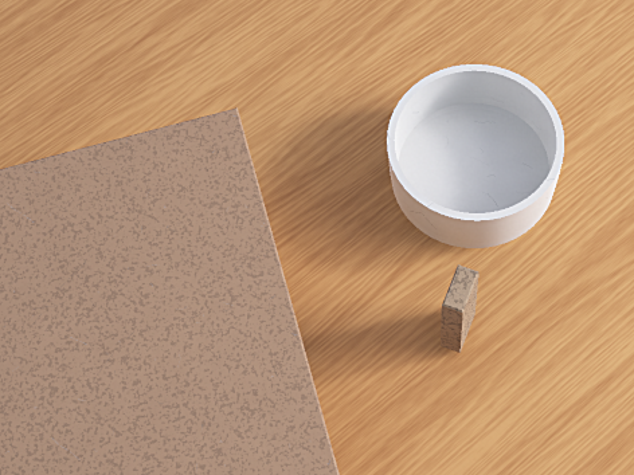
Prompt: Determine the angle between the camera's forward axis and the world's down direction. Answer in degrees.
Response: 25 degrees

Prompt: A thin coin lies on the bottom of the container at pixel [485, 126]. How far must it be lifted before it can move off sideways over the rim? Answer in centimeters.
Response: 3cm

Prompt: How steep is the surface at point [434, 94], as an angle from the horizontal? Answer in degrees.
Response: 88 degrees

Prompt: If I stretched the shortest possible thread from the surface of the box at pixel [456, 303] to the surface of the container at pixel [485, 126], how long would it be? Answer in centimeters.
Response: 3cm

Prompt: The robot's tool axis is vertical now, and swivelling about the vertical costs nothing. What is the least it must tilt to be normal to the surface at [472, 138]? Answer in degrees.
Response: 0 degrees

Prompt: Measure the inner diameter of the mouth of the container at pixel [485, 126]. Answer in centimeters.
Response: 8cm

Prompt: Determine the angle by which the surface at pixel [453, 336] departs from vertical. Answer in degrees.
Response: 0 degrees

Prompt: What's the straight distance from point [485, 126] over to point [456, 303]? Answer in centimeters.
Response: 13cm

